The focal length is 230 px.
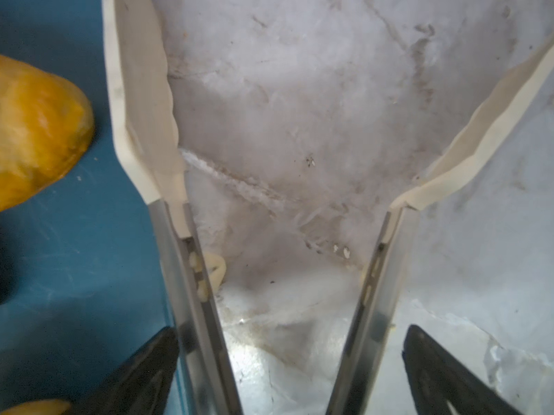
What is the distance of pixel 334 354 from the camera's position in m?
0.120

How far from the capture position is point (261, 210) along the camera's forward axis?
0.379 ft

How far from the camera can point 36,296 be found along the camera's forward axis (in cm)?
11.7

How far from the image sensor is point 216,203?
0.381 feet

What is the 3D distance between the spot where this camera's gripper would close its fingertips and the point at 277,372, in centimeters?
4.1

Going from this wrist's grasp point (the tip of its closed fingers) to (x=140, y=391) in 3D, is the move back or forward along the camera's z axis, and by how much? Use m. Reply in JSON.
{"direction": "back", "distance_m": 0.021}

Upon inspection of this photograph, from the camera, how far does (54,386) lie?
120 millimetres

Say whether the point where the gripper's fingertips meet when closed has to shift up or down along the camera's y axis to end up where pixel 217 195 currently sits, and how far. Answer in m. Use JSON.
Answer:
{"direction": "up", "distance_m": 0.055}

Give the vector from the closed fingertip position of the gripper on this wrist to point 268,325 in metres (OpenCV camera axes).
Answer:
(-0.009, 0.007, 0.026)

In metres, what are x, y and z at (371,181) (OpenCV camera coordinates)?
(0.047, -0.012, 0.112)

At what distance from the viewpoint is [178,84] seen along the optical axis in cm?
11.2

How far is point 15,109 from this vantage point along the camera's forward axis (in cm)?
8.2

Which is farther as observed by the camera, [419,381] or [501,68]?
[501,68]

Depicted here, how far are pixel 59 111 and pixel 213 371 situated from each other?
0.100m

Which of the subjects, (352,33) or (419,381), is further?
(352,33)

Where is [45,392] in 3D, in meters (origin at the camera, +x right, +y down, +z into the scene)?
(-0.112, 0.084, 0.120)

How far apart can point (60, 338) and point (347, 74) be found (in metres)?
0.181

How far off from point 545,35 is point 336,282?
150 millimetres

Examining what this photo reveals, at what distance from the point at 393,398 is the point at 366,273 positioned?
67 mm

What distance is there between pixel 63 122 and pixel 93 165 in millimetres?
26

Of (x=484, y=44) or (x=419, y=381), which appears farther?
(x=484, y=44)

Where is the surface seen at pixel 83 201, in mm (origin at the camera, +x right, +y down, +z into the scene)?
(-88, -3, 113)

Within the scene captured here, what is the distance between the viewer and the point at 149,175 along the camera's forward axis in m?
0.081

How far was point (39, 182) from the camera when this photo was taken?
0.323 ft
